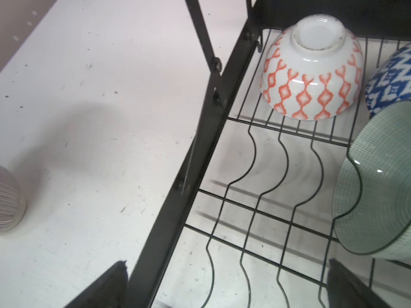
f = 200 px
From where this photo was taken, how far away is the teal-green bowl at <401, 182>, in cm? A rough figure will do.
Approximately 16 cm.
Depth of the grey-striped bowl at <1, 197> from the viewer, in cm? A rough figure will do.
24 cm or so.
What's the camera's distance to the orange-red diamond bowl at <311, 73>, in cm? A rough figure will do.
Estimated at 19 cm.
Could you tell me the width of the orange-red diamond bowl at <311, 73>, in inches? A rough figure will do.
It's about 4 in across.
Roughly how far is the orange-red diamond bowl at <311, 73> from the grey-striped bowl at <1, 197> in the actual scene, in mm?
roughly 375 mm
